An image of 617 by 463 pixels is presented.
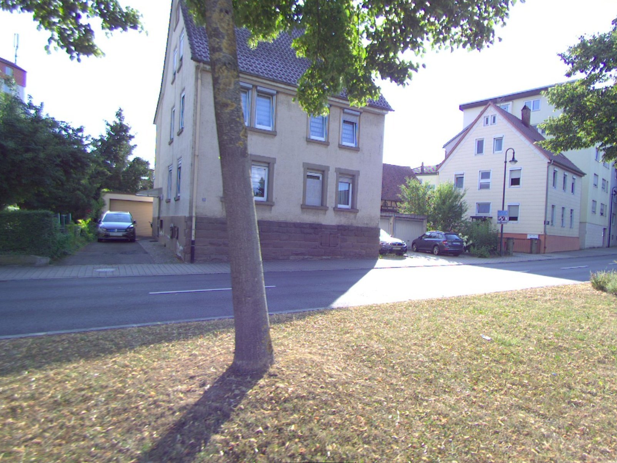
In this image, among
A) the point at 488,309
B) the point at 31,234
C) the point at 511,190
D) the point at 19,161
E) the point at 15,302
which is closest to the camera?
the point at 488,309

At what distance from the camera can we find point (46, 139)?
1362 centimetres

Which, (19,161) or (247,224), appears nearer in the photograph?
(247,224)

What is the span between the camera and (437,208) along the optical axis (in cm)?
2767

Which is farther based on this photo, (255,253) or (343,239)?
(343,239)

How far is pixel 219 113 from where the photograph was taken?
307 centimetres

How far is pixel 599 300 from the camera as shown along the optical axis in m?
7.60

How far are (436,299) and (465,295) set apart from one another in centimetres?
107

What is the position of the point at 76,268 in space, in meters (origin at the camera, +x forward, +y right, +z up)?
(11.71, -6.97, -1.07)

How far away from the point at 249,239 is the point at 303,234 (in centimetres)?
1369

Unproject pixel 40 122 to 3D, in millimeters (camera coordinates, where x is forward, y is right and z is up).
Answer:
(15013, -10257, 4010)

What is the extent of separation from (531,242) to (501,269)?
52.7 ft

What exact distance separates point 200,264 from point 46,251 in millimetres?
4743

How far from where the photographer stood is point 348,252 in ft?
59.5

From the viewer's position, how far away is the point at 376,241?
18.9 metres

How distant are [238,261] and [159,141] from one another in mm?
20537

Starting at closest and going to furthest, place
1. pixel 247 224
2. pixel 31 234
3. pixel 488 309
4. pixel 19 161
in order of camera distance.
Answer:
pixel 247 224 → pixel 488 309 → pixel 31 234 → pixel 19 161

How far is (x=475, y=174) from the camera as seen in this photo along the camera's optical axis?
3316 centimetres

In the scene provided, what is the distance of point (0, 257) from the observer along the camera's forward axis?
39.3ft

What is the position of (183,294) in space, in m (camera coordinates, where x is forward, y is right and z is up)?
(8.03, -2.61, -1.27)

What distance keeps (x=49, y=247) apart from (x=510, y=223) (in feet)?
101

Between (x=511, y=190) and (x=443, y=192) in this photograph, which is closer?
(x=443, y=192)

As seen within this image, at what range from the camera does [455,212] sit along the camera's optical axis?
27675mm
